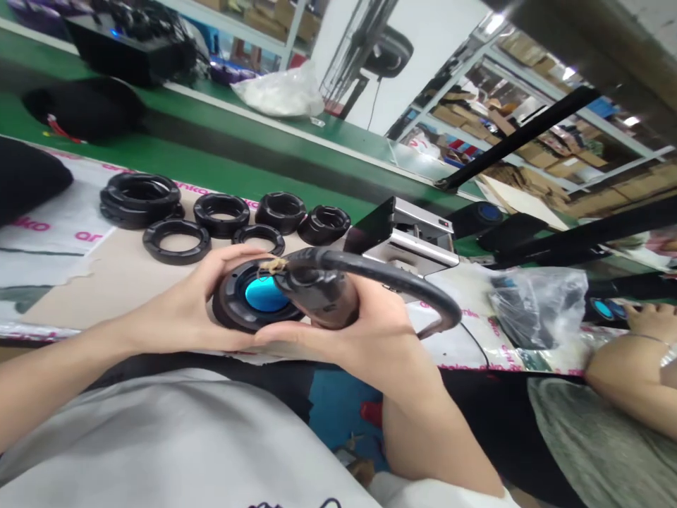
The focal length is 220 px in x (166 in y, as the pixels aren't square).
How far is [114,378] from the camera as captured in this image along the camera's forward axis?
31.4 cm

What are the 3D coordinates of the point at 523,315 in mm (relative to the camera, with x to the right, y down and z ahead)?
(373, 167, 517)

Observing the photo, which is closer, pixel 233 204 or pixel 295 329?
pixel 295 329

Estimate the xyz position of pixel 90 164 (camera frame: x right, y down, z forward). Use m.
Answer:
(-0.378, -0.182, 0.281)

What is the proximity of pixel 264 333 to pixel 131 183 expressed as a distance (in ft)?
1.063

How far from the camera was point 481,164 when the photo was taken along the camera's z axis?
0.786m

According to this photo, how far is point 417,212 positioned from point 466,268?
32.3 centimetres

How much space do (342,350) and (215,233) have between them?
0.293m

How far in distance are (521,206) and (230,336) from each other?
4.524 ft

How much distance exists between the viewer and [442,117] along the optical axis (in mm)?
1741

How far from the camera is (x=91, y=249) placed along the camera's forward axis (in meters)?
0.241

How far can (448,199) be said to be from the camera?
0.938 metres

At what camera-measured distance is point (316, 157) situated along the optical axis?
63.6 cm

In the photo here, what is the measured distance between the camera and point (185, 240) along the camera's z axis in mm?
304

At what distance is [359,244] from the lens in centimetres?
46.2

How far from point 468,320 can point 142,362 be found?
639 mm

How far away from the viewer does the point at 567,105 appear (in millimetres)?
634

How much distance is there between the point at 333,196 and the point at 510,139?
0.593 meters

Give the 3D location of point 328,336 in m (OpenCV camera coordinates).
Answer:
(-0.008, 0.075, 0.154)
